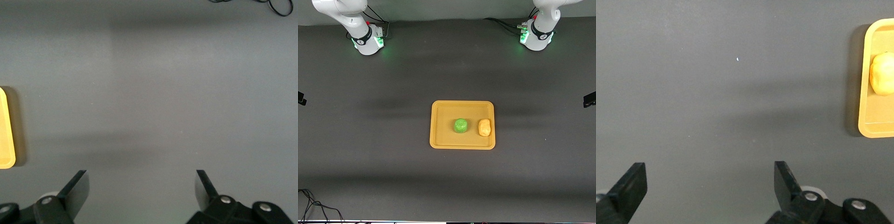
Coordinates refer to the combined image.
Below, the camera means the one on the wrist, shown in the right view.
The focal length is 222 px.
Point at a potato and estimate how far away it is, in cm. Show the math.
Location: (886, 72)
Endpoints: (887, 51), (887, 94)
Size in pixels = 94 - 51 = 43 px
True size ~ 9.1 cm
Depth = focal length * true size / size in pixels = 222 * 9.1 / 43 = 47.0 cm
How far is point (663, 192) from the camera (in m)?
0.585
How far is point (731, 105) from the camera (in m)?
0.524
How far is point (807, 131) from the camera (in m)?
0.537
